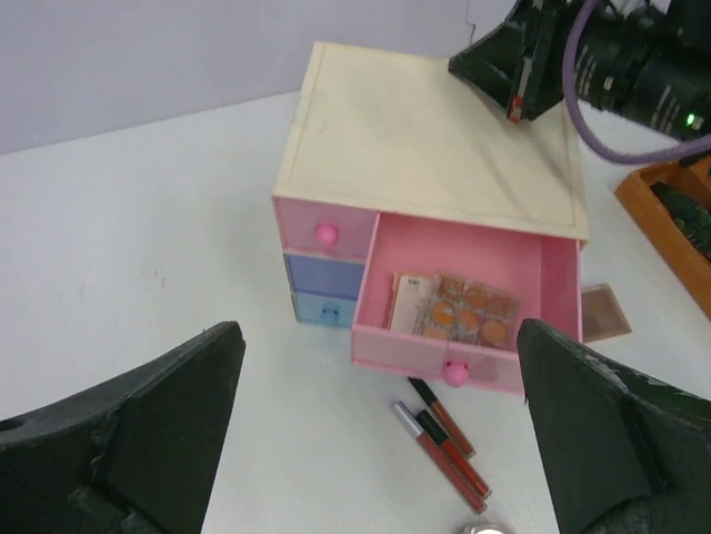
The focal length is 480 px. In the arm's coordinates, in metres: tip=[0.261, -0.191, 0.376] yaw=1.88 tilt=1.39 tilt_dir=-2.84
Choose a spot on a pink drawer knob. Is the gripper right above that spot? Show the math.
Pink drawer knob: at (456, 373)
Going straight down, the gripper lands at: (357, 468)
Error right in the image: about 0.060 m
Error up in the image: about 0.037 m
Image right, in the arm's axes = (cos(yaw), sin(yaw)) = (cos(1.88), sin(1.88)) = (-0.304, 0.953)
Image up, in the arm's axes = (-sin(yaw), cos(yaw)) = (-0.953, -0.304)
Move = error right * image right + error up * image up = 0.060 * (-0.304, 0.953) + 0.037 * (-0.953, -0.304) = (-0.054, 0.046) m
Goal = tip + move = (0.261, -0.191) + (-0.054, 0.046) = (0.207, -0.145) m
Distance to move = sqrt((-0.054)^2 + 0.046^2) = 0.071 m
Lined up (within 0.02 m)? 0.071 >= 0.02, so no
